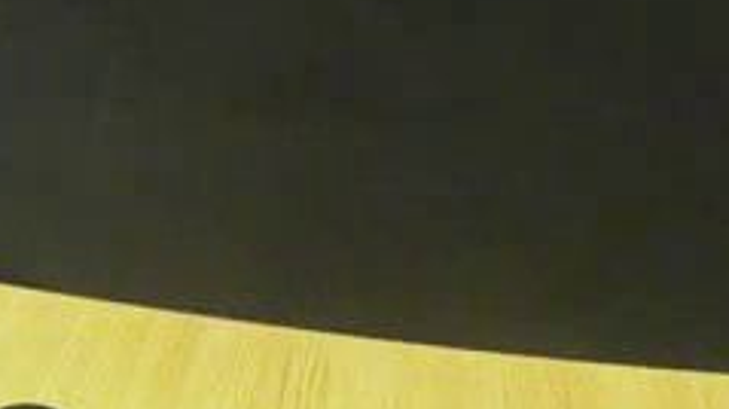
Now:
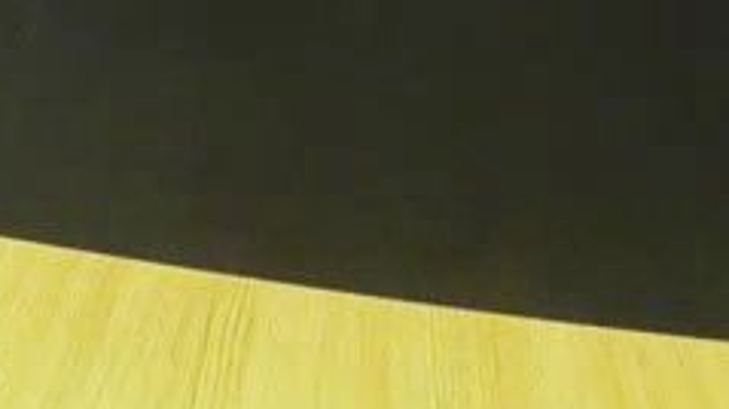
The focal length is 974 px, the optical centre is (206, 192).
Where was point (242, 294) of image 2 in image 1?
[317, 346]
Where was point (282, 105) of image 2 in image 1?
[353, 162]
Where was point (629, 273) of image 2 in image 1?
[697, 316]
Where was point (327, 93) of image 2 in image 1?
[398, 149]
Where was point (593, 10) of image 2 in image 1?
[654, 62]
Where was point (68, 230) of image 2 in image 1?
[144, 286]
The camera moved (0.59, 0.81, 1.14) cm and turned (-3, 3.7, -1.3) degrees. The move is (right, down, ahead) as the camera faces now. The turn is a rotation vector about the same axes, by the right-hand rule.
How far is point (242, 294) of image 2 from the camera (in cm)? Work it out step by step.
Same point in image 1: (317, 346)
Lens distortion: too large to triangulate
Estimated depth ≈ 63.9 cm
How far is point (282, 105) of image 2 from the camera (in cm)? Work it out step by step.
Same point in image 1: (353, 162)
Lens distortion: too large to triangulate
Estimated depth ≈ 52.5 cm
